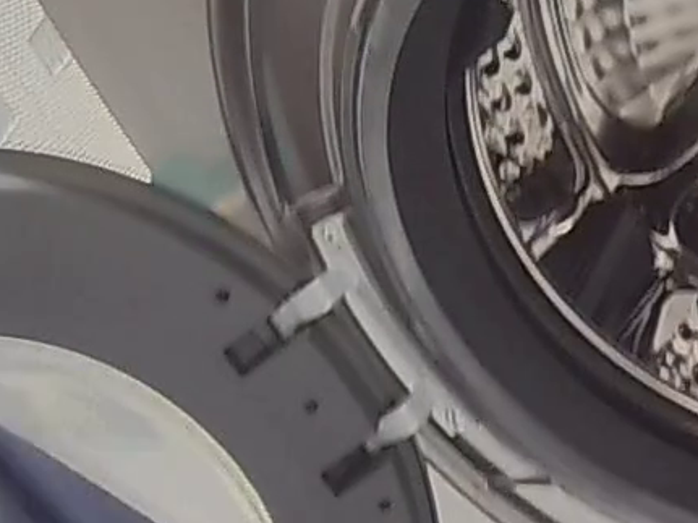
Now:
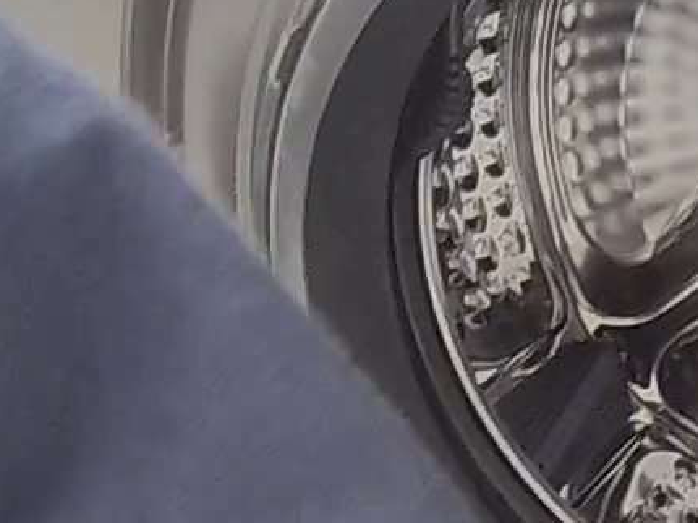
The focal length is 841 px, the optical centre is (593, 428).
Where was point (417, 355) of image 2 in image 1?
[478, 232]
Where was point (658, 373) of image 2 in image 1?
[675, 222]
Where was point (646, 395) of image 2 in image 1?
[666, 243]
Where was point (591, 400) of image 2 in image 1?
[620, 250]
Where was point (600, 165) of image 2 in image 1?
[605, 36]
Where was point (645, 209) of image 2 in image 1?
[651, 73]
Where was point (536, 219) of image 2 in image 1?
[553, 94]
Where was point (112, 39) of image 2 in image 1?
[195, 1]
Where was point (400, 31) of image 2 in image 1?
out of view
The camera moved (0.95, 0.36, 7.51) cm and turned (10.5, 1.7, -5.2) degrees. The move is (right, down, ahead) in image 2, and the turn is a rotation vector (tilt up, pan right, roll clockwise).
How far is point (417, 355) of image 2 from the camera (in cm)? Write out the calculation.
Same point in image 1: (478, 232)
Lens distortion: small
With the camera's turn undone = (478, 232) rotated by (-10.5, -1.7, 5.2) degrees = (467, 378)
Parallax in x = 467 - 417 = 50 px
Pixels from centre = 467 - 593 = -126 px
Depth = (focal length · move right - pixels from centre · move ahead) / parallax = (841 · 0.95 - (-126) · 7.51) / 50 = (798.95 - (-946.26)) / 50 = 1745.21 / 50 = 34.9 cm
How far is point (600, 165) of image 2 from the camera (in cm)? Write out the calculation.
Same point in image 1: (605, 36)
Lens distortion: too large to triangulate
Depth ≈ 54.2 cm
